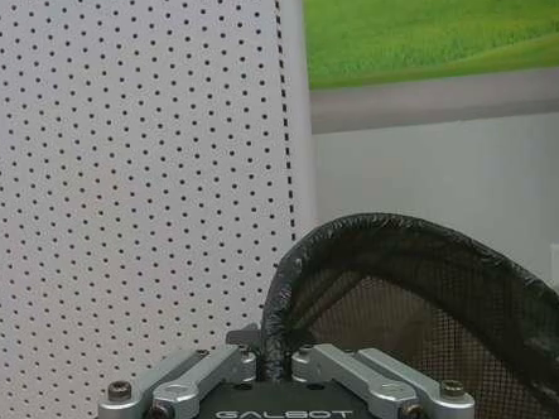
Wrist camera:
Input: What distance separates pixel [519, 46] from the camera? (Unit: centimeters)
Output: 98.1 centimetres.
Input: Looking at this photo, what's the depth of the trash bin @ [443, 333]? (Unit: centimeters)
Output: 31.2 centimetres.
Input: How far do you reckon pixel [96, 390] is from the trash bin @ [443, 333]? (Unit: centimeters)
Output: 36.3 centimetres.
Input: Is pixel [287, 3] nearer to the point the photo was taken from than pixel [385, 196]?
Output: Yes.
